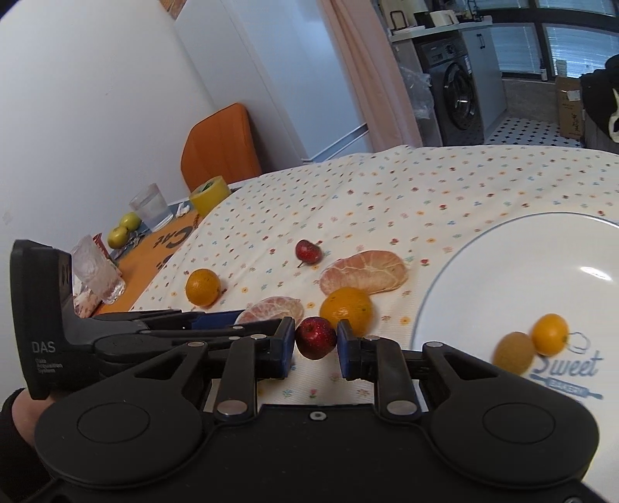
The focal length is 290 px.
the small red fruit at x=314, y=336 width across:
1.9 centimeters
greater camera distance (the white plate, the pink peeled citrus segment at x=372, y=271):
the pink peeled citrus segment
